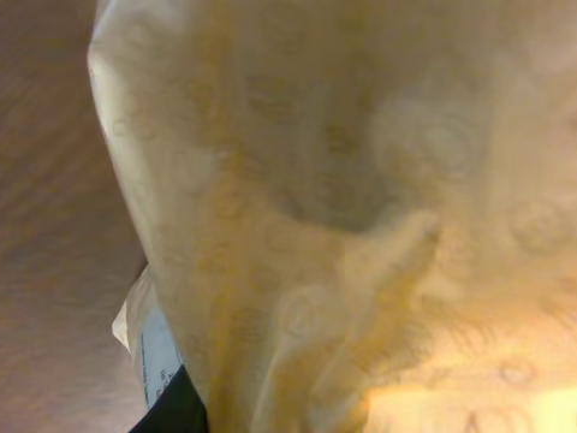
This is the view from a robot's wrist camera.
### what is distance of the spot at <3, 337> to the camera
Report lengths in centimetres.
Around 17.2 cm.

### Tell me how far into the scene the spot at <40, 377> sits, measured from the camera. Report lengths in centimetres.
The spot at <40, 377> sits about 17.6 cm away.

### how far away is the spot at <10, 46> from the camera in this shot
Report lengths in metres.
It's about 0.149 m away.

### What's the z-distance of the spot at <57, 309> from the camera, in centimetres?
It's roughly 17.1 cm from the lens.

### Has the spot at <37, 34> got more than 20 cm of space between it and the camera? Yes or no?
No.

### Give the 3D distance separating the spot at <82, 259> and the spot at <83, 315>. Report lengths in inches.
It's about 1.1 in.

